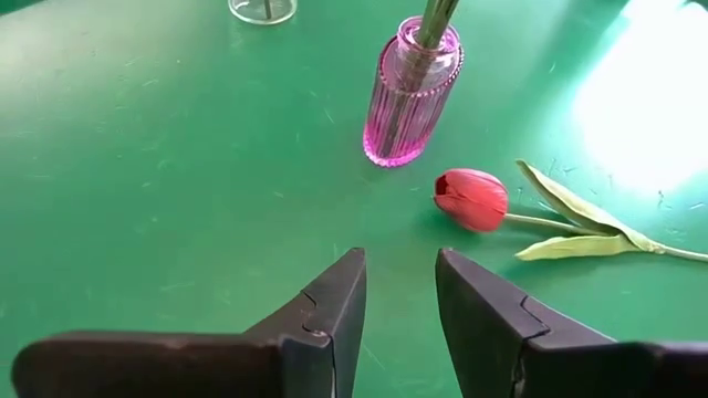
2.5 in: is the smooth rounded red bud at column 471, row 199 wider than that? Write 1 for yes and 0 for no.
0
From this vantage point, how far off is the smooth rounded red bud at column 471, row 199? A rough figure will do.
approx. 9 in
